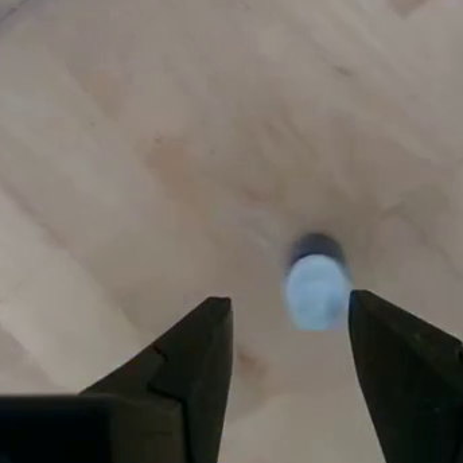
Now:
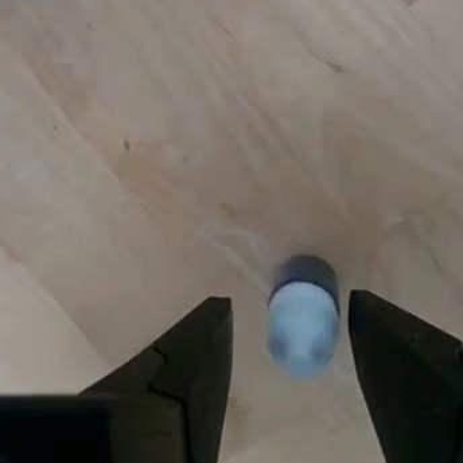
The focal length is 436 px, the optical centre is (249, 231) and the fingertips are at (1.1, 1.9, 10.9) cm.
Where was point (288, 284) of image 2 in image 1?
[305, 257]
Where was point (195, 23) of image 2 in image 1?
[220, 32]
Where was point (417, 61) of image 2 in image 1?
[412, 65]
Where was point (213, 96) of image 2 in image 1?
[235, 96]
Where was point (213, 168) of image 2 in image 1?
[236, 159]
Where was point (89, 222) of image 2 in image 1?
[124, 208]
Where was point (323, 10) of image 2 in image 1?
[332, 21]
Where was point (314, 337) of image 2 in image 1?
[328, 297]
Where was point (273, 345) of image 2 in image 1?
[294, 305]
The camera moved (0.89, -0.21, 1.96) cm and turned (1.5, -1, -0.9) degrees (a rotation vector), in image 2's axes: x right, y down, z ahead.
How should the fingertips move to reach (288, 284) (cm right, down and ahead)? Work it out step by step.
Match in image 1: (305, 257)
Lens distortion: small
Corrected for the turn = (305, 257) rotated by (-1.5, 1, 0.9) degrees = (312, 269)
Shift in x = 312 - 288 = 24 px
Pixels from centre = 312 - 249 = 63 px
Depth = (focal length * move right - pixels from centre * move ahead) / shift = (436 * 0.89 - 63 * 1.96) / 24 = (388.04 - 123.48) / 24 = 264.56 / 24 = 11.0 cm
Right of the camera = (x - centre x) * depth / focal length = (288 - 249) * 11.0 / 436 = 1.0 cm
Down from the camera = (y - centre y) * depth / focal length = (284 - 231) * 11.0 / 436 = 1.3 cm
From the fingertips = (right, down, depth) - fingertips = (1.0, 1.3, 11.0) - (1.1, 1.9, 10.9) = (-0.1, -0.6, 0.1) cm
If I closed now, would that point be between the fingertips? yes
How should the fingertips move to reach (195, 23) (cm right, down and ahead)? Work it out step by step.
Match in image 1: (220, 32)
Lens distortion: small
Corrected for the turn = (220, 32) rotated by (-1.5, 1, 0.9) degrees = (231, 45)
Shift in x = 231 - 195 = 36 px
Pixels from centre = 231 - 249 = -18 px
Depth = (focal length * move right - pixels from centre * move ahead) / shift = (436 * 0.89 - (-18) * 1.96) / 36 = (388.04 - (-35.28)) / 36 = 423.32 / 36 = 11.8 cm
Right of the camera = (x - centre x) * depth / focal length = (195 - 249) * 11.8 / 436 = -1.5 cm
Down from the camera = (y - centre y) * depth / focal length = (23 - 231) * 11.8 / 436 = -5.6 cm
From the fingertips = (right, down, depth) - fingertips = (-1.5, -5.6, 11.8) - (1.1, 1.9, 10.9) = (-2.6, -7.5, 0.9) cm
If I closed now, would that point be between the fingertips? no
